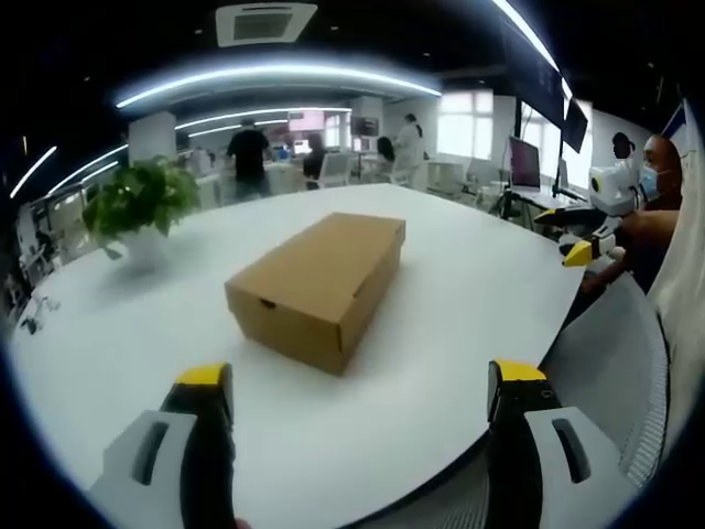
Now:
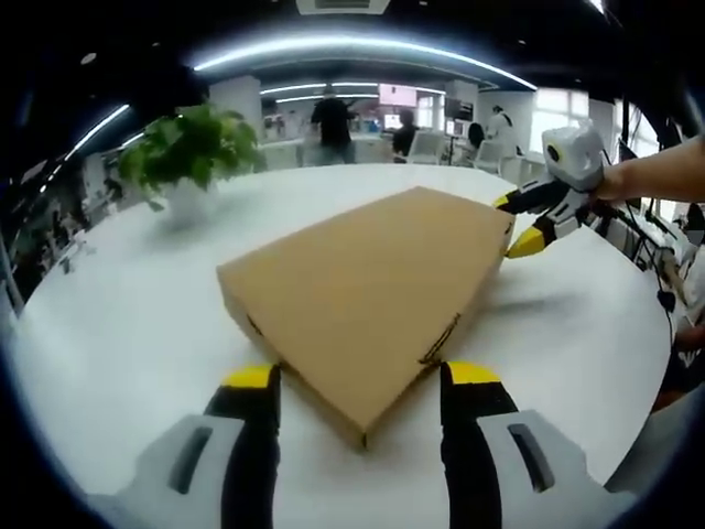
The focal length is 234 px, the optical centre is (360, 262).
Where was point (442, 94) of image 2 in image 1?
[348, 111]
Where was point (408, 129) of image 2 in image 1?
[317, 153]
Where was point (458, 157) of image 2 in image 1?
[367, 171]
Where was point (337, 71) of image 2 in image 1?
[249, 99]
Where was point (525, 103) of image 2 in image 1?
[430, 109]
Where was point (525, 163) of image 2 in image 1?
[433, 166]
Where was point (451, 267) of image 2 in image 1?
[361, 259]
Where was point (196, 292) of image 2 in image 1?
[185, 318]
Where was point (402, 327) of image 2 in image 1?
[343, 287]
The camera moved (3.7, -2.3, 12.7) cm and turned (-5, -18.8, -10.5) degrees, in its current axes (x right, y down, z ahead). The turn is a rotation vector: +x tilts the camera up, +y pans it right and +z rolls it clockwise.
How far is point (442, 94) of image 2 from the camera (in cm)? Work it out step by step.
In image 1: (348, 111)
Lens distortion: too large to triangulate
Estimated depth ~ 442.5 cm
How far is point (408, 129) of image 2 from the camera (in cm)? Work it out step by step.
In image 1: (317, 153)
Lens distortion: too large to triangulate
Estimated depth ~ 231.1 cm
